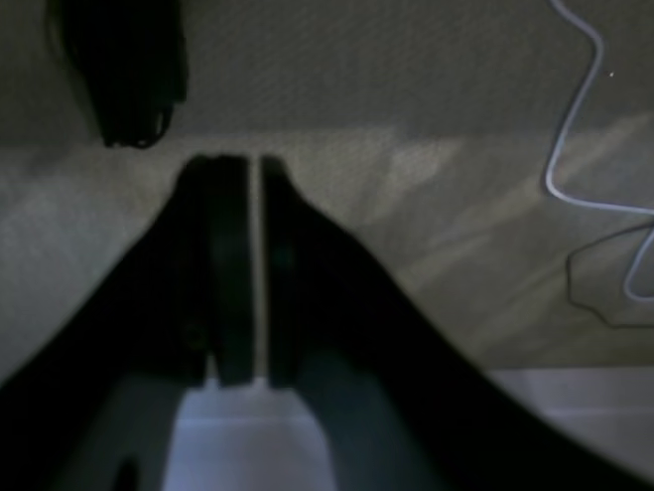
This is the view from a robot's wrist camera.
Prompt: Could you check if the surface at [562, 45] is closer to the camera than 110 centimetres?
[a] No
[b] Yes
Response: b

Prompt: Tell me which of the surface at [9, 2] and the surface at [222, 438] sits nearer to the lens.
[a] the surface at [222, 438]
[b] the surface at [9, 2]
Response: b

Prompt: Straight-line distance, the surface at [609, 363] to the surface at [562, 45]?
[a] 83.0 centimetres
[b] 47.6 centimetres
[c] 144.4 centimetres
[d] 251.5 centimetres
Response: a

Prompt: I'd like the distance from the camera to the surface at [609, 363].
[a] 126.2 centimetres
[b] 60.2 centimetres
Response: a

